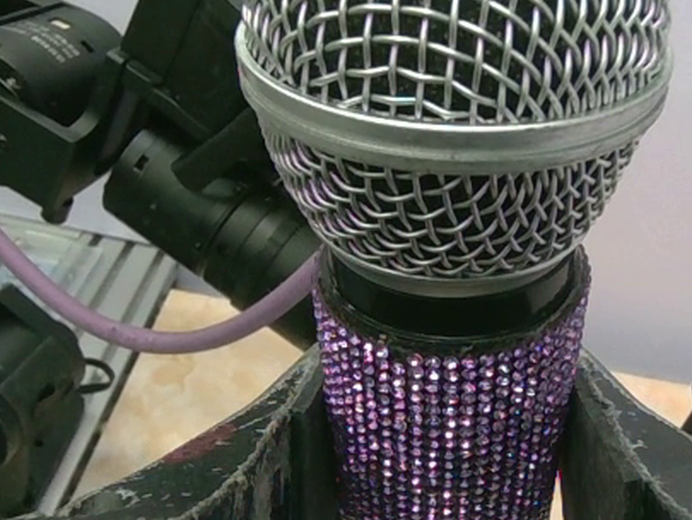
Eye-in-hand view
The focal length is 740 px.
<question>For this image, determine the depth of the spot at column 545, row 43. Report lengths in mm.</question>
<answer>around 69 millimetres</answer>
<question>For this image, determine the depth of the spot at column 9, row 438. Report lengths in mm.</question>
<answer>around 398 millimetres</answer>
<question>For this image, determine the depth of the glittery purple microphone at column 453, row 407. Report lengths in mm.</question>
<answer>around 98 millimetres</answer>
<question>For this image, determine the depth of the spot at column 376, row 325. Report lengths in mm.</question>
<answer>around 98 millimetres</answer>
<question>For this image, determine the depth of the spot at column 170, row 11. Report lengths in mm.</question>
<answer>around 275 millimetres</answer>
<question>For this image, determine the depth of the spot at column 621, row 202. Report lengths in mm.</question>
<answer>around 685 millimetres</answer>
